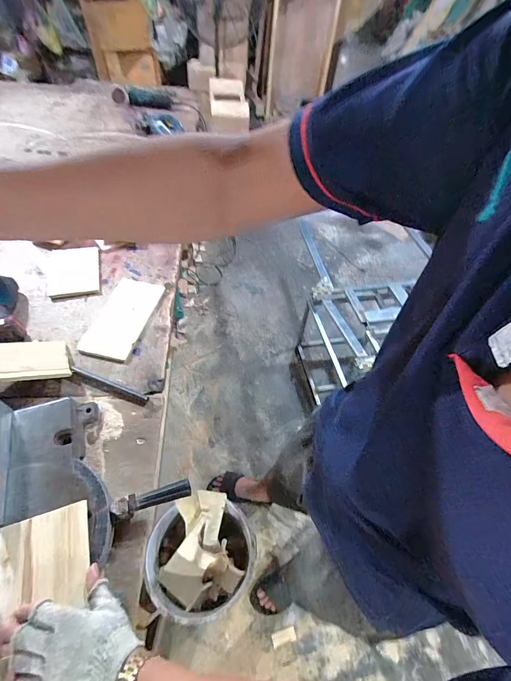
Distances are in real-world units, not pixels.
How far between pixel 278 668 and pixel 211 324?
1.349 m

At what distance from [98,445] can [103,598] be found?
0.264 meters

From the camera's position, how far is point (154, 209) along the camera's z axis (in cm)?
27.8

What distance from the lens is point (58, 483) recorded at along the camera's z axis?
546 millimetres

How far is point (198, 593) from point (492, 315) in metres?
1.060

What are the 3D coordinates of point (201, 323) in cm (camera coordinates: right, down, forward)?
(-28.9, -9.1, 176.1)

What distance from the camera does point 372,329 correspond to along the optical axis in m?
1.299

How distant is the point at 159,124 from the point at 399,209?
53.07 inches

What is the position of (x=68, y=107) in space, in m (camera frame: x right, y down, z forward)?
(-0.873, -1.086, 1.550)

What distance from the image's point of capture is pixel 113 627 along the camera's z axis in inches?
16.36

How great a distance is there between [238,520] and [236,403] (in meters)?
0.598

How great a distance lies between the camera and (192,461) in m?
1.351

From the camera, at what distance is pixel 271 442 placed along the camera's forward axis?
4.671 ft

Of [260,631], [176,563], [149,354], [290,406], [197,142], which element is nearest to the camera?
[197,142]

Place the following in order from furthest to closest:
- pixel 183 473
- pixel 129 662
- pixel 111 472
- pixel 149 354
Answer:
pixel 183 473
pixel 149 354
pixel 111 472
pixel 129 662

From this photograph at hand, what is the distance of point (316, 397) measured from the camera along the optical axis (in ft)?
5.082

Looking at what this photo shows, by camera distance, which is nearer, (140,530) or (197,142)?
(197,142)

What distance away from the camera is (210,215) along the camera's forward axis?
296mm

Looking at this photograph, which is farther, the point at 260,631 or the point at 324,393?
the point at 324,393

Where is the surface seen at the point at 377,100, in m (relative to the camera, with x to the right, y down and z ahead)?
(0.084, -0.166, 0.230)

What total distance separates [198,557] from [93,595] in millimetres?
555

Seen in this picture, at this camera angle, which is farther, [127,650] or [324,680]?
[324,680]

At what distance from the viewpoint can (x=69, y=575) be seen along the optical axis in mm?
463
